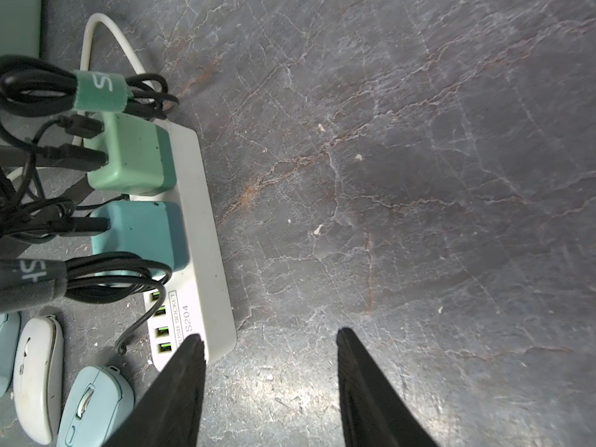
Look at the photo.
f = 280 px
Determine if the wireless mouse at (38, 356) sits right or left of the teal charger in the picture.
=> Left.
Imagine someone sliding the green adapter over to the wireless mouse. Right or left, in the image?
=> Left.
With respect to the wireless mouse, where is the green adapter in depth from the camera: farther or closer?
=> Closer.
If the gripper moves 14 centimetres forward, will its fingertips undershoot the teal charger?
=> Nope.
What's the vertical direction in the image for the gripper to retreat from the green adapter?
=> Down.
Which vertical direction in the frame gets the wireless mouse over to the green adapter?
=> Up.
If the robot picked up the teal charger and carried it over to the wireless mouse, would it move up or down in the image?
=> Down.
